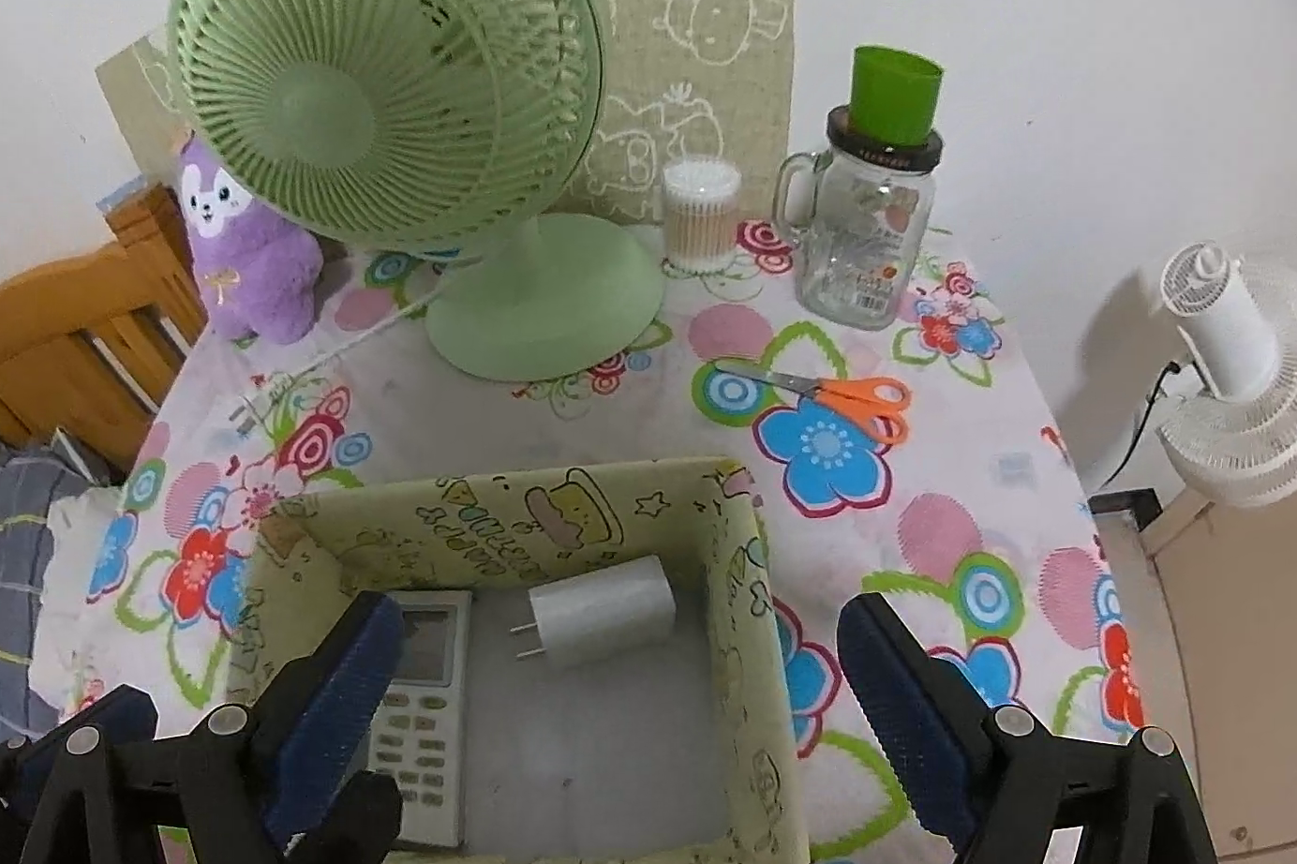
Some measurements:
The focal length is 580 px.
**Question:** depth from camera for the charger
Use centimeters.
**Answer:** 22.2 cm

**Question:** Report the depth value at the box. Use centimeters.
**Answer:** 16.4 cm

**Question:** Compute the real length of the charger. Use centimeters.
**Answer:** 5.6 cm

